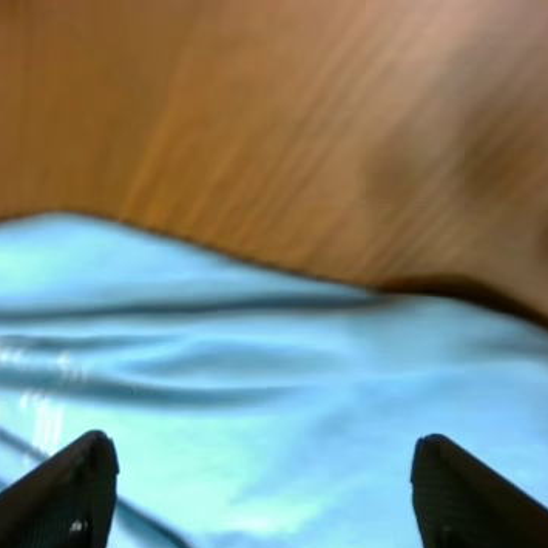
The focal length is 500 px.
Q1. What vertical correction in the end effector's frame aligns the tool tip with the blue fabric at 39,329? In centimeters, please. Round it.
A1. down: 8 centimeters

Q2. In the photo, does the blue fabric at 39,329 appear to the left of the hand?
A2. yes

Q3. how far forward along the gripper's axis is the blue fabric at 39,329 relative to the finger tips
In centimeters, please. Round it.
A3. 19 centimeters

